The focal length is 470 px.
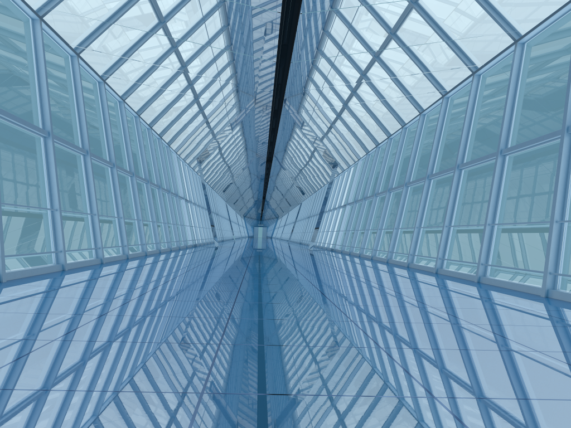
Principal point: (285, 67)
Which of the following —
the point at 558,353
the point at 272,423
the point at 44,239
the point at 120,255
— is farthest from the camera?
the point at 44,239

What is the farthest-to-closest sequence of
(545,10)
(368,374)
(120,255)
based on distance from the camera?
(120,255), (545,10), (368,374)

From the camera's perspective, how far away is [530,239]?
3163cm

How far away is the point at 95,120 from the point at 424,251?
21443 millimetres

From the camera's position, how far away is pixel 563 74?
41035 millimetres

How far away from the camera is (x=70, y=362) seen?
7.94 feet

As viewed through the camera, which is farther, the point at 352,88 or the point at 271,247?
the point at 271,247

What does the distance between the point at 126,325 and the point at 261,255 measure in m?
12.9

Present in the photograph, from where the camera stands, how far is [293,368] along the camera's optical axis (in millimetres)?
2449

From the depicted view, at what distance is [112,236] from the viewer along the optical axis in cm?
2366

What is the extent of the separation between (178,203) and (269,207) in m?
35.8

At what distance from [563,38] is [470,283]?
4217 centimetres

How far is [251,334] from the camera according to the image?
3.23 metres

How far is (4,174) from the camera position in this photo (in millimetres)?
30606

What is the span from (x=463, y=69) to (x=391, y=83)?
5.50 feet

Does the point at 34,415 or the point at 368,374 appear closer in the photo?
the point at 34,415

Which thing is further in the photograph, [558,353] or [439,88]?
[439,88]

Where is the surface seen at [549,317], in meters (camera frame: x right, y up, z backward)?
(2.47, -2.34, -4.42)

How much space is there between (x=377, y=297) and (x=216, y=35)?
180 inches

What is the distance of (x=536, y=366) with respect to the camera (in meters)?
2.64

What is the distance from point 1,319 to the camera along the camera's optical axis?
348cm

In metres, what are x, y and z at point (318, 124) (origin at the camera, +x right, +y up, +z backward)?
(0.99, -1.72, -14.11)

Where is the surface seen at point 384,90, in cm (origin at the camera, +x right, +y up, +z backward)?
(241, -58, -1152)
